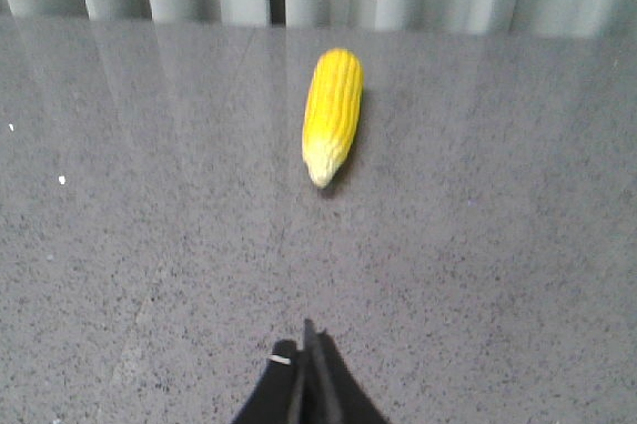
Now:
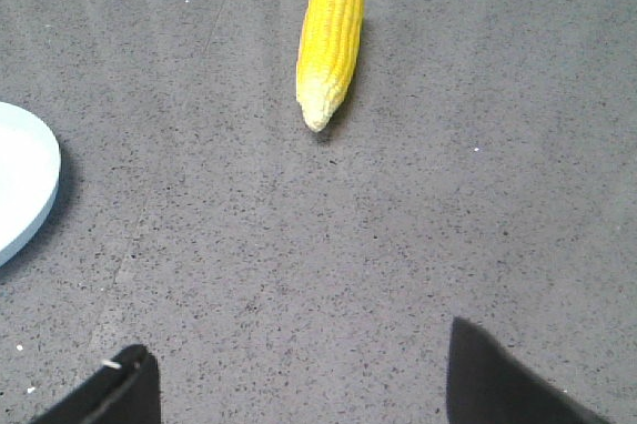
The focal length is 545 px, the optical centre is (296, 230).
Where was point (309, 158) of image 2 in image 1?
[314, 210]
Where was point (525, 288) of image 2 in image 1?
[517, 328]
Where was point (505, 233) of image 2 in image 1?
[497, 278]
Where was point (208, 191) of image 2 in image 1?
[221, 240]
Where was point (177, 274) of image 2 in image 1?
[192, 316]
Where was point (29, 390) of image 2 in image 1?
[54, 422]
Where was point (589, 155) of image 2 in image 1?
[574, 208]
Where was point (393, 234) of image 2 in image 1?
[393, 279]
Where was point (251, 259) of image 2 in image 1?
[261, 301]
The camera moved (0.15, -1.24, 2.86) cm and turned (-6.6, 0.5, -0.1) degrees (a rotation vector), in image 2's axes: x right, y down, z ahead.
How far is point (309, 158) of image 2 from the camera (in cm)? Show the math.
Match in image 1: (314, 210)
Lens distortion: small
Corrected for the turn = (314, 210) rotated by (6.6, -0.5, 0.1) degrees = (309, 147)
Disparity in y = 147 - 158 = -11 px
Pixels from centre = 147 - 230 = -83 px
Depth = (focal length * move down - pixels from centre * move ahead) / disparity = (545 * (-1.24) - (-83) * 2.86) / (-11) = (-675.8 - (-237.38)) / (-11) = -438.42 / (-11) = 39.9 cm
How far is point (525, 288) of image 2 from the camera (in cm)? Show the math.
Match in image 1: (517, 328)
Lens distortion: small
Corrected for the turn = (517, 328) rotated by (6.6, -0.5, 0.1) degrees = (508, 264)
Disparity in y = 264 - 288 = -24 px
Pixels from centre = 264 - 230 = 34 px
Depth = (focal length * move down - pixels from centre * move ahead) / disparity = (545 * (-1.24) - 34 * 2.86) / (-24) = (-675.8 - 97.24) / (-24) = -773.04 / (-24) = 32.2 cm
